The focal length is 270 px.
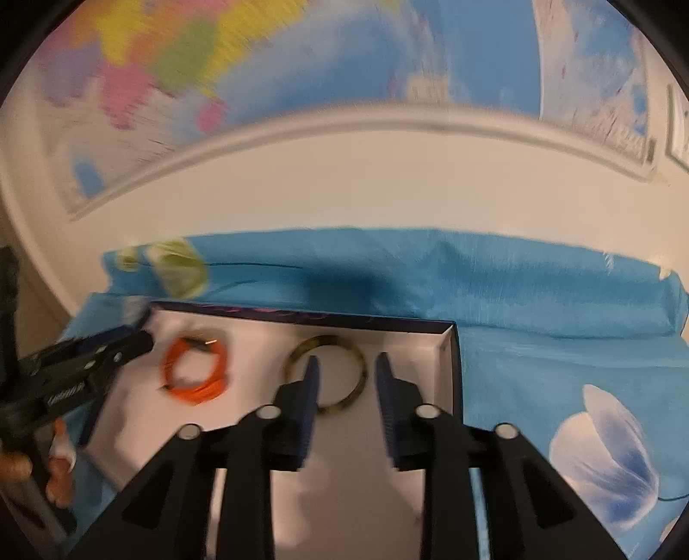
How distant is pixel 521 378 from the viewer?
158 mm

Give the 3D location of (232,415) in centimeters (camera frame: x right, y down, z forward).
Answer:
(-8.6, 8.8, 17.3)

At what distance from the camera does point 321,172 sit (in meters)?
0.213

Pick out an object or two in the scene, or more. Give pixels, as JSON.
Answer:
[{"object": "orange bracelet", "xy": [194, 371]}, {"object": "yellow-and-black mottled bangle", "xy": [327, 373]}]

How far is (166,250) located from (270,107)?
0.810ft

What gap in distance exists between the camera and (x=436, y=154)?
0.180 m

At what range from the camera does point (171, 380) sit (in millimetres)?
184

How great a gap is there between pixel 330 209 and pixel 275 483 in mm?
230

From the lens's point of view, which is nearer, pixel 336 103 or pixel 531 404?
pixel 531 404

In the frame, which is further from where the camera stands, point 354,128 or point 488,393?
point 354,128

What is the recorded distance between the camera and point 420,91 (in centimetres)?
14.4

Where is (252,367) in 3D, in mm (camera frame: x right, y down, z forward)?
(-77, 56, 201)

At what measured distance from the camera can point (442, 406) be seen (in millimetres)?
155

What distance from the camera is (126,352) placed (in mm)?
130

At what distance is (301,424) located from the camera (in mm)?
78

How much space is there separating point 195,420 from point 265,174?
22.6 cm

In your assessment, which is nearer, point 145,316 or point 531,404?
point 531,404

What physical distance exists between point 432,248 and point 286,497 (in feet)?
0.737
